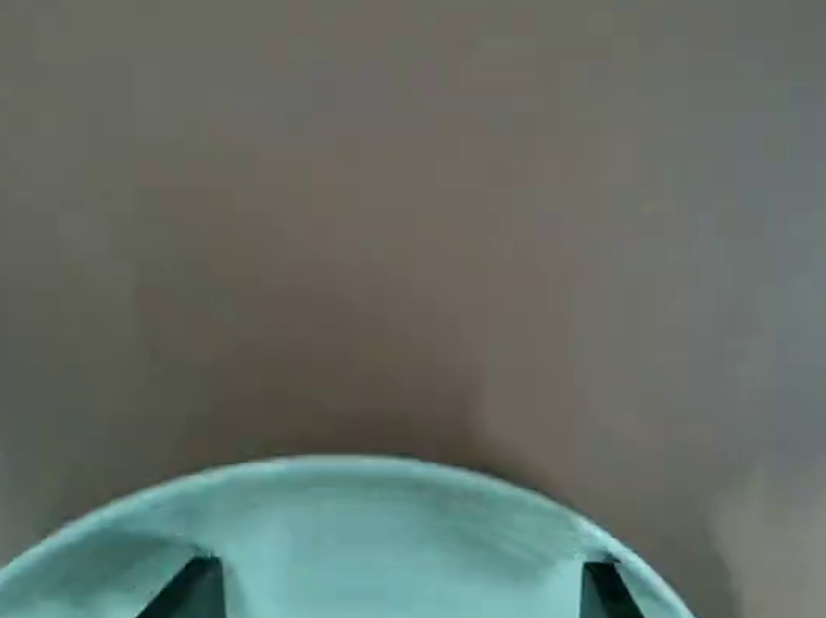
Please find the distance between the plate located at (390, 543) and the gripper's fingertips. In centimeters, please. roughly 1.6 cm
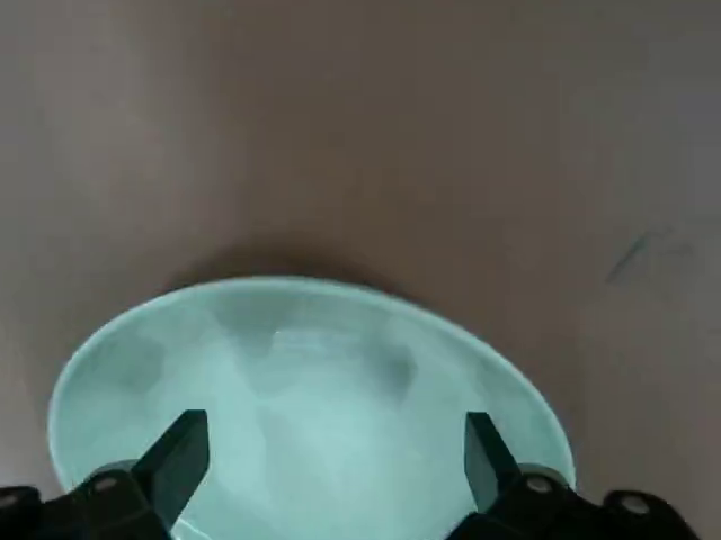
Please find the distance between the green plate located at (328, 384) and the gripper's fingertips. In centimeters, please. roughly 1.9 cm
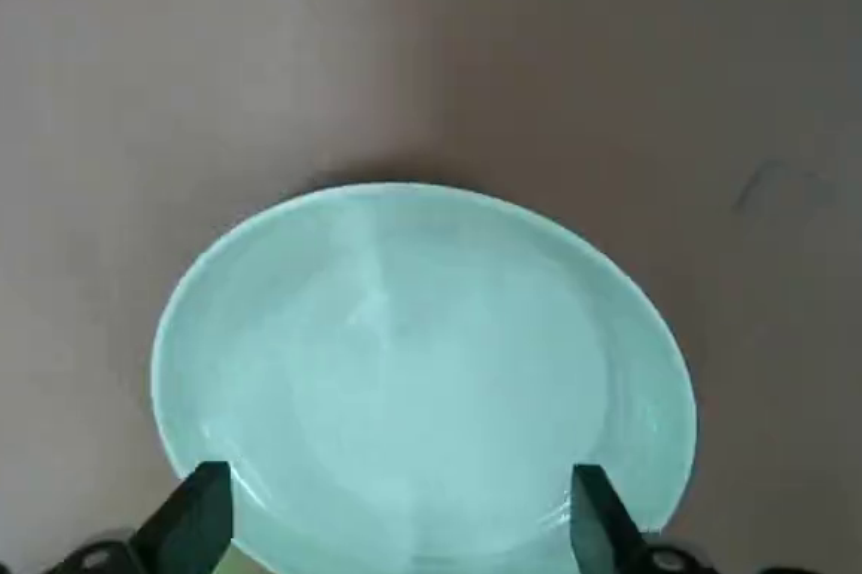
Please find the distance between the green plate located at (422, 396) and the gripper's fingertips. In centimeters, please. roughly 6.9 cm
